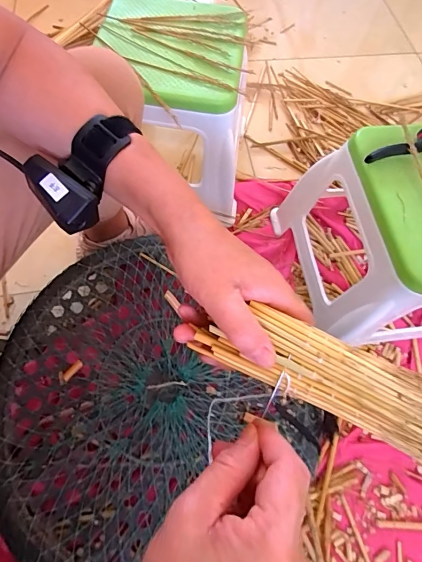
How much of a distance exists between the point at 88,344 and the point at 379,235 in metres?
0.383

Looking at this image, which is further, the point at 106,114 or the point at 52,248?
the point at 52,248

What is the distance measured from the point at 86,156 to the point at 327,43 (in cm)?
104.8

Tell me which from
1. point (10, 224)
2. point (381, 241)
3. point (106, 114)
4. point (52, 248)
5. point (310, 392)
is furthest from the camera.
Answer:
point (52, 248)

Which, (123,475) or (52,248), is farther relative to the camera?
(52,248)

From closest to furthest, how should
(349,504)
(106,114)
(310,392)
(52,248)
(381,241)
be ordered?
1. (310,392)
2. (106,114)
3. (381,241)
4. (349,504)
5. (52,248)

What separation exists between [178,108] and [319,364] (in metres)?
0.417

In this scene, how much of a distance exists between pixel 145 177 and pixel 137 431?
1.013 ft

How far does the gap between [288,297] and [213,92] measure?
0.373 meters

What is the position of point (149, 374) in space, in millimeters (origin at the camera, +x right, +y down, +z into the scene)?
(-73, 97, 486)

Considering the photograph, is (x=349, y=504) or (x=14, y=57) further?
(x=349, y=504)

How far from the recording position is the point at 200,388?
490mm

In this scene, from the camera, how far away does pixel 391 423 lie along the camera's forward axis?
241 millimetres

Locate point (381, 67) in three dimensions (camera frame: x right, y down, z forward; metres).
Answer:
(0.509, -0.639, 0.999)

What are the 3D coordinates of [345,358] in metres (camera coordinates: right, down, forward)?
(0.082, 0.041, 0.248)

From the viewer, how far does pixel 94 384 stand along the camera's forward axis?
18.71 inches

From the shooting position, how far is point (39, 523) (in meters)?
0.431

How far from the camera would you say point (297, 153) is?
0.862 m

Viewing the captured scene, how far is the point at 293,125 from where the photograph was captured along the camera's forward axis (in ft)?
2.921

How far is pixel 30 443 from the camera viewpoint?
44.9 cm

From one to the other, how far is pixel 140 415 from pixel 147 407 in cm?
1.1

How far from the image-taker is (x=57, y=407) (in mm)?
463

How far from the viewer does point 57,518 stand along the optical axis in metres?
0.436
